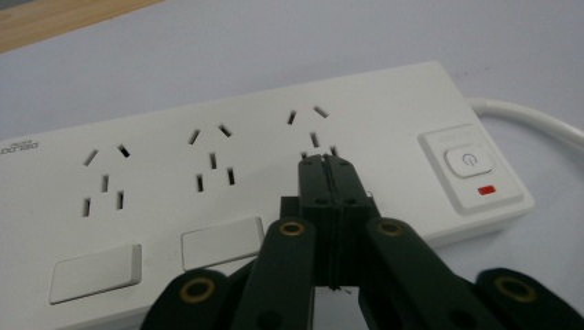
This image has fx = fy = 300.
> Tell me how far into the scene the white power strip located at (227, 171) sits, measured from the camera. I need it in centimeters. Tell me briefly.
About 12.3 cm.
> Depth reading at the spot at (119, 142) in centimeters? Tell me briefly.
Roughly 13.0 cm from the viewpoint.
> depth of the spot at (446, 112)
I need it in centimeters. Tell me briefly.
Roughly 13.7 cm from the viewpoint.
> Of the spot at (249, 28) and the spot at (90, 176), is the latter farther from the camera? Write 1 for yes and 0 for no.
0
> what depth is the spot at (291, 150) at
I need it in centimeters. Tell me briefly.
Roughly 12.7 cm from the viewpoint.
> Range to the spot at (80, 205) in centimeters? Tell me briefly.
Around 11.6 cm.
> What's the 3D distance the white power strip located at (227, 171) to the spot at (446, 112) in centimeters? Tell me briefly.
Looks like 10.2 cm.
